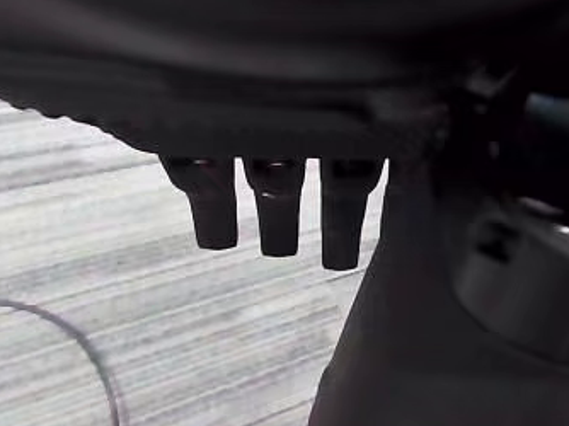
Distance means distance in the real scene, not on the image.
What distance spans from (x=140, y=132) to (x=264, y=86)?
0.085 ft

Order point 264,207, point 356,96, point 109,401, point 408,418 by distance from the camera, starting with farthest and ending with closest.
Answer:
point 109,401, point 264,207, point 408,418, point 356,96

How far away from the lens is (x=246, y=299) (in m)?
0.64

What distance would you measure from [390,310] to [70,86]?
58 millimetres

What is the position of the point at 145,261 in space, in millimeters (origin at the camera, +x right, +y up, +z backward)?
(-168, -61, -633)

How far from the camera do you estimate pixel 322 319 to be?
0.64m

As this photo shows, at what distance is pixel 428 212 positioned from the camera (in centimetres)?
7.7

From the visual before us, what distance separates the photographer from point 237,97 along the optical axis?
67 millimetres

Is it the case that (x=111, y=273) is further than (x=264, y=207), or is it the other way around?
(x=111, y=273)

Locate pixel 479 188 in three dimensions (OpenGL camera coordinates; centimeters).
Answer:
(2.7, 0.3, -6.8)

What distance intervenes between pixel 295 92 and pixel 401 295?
39mm

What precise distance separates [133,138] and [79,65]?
18 mm

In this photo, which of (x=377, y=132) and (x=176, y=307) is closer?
(x=377, y=132)

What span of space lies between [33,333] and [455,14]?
62.3 cm

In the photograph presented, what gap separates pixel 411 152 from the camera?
75mm

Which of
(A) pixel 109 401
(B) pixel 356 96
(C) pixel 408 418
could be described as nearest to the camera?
(B) pixel 356 96

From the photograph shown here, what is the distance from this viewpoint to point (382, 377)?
8.9cm

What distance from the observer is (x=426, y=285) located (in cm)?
7.9

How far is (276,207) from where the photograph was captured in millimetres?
134

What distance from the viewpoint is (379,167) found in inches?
3.86

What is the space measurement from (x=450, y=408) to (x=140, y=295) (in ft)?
1.88

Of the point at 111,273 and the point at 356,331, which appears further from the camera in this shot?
the point at 111,273

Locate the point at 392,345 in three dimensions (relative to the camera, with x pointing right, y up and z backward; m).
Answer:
(0.019, -0.023, -0.086)
